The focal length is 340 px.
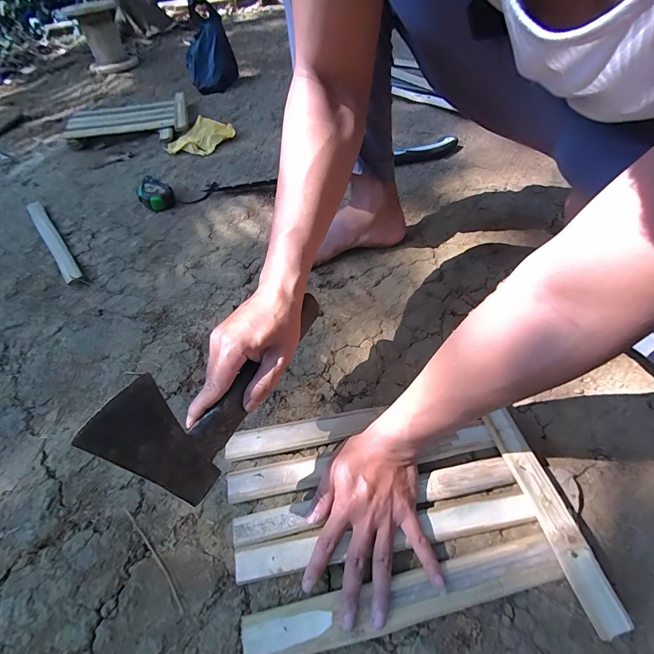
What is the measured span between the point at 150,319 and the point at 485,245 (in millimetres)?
601

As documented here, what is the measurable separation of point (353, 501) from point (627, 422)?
1.209 feet

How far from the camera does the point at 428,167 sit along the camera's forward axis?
795 millimetres

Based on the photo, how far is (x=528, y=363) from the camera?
23.7 centimetres

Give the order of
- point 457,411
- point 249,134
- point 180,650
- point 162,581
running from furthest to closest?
point 249,134, point 162,581, point 180,650, point 457,411

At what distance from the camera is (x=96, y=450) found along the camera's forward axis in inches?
9.87

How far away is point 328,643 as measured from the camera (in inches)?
12.57

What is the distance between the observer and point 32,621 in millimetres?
359

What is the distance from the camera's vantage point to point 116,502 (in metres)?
0.42

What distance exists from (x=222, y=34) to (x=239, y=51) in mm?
406

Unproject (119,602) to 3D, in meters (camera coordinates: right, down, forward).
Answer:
(-0.222, 0.295, 0.365)

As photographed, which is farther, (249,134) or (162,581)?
(249,134)

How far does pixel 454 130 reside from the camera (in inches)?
36.61

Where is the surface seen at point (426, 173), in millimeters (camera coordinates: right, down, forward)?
(227, -349, 774)

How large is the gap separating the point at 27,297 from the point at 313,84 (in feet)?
2.17

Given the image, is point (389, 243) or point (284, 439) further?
point (389, 243)

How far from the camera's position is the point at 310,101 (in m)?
0.34

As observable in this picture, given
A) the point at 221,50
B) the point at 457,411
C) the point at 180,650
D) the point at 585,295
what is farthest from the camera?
the point at 221,50

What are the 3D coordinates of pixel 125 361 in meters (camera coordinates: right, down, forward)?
(-0.323, 0.056, 0.547)

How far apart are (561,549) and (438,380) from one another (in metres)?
0.23

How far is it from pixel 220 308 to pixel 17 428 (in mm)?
335

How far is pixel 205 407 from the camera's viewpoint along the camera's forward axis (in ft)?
1.05

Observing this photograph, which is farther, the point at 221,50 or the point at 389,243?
the point at 221,50
